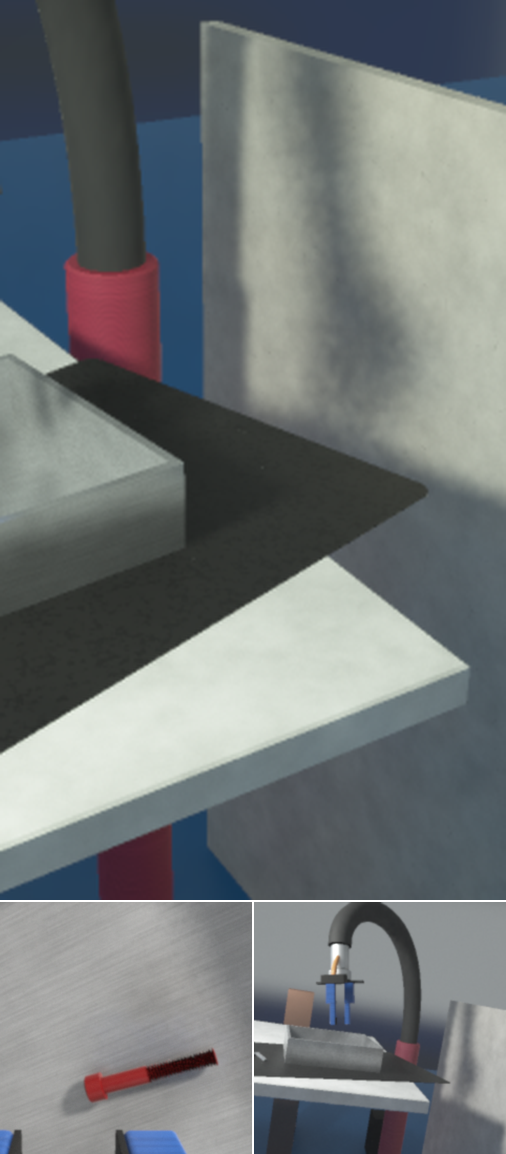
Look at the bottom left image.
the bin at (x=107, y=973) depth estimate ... 19.7 cm
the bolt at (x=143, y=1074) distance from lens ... 18.9 cm
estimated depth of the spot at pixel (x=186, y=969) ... 19.4 cm
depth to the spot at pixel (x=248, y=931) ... 19.1 cm
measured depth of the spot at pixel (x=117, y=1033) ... 19.9 cm
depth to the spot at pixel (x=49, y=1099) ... 20.4 cm
